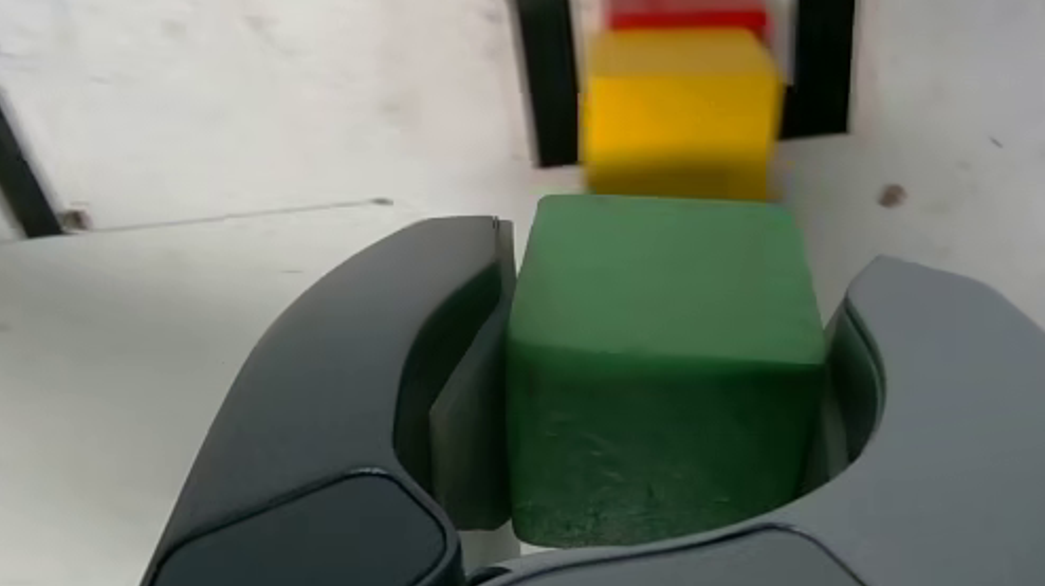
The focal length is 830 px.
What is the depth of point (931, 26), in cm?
23.2
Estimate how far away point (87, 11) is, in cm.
25.5
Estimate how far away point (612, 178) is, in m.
0.18
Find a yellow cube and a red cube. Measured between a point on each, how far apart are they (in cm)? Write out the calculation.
Yellow cube: at (680, 108), depth: about 17.2 cm
Red cube: at (718, 1), depth: about 20.4 cm
Offset in the image plane: about 4.0 cm
Depth offset = 20.4 - 17.2 = 3.2 cm
Straight-line distance = sqrt(offset in the image plane^2 + depth offset^2) = sqrt(4.0^2 + 3.2^2) = 5.1 cm
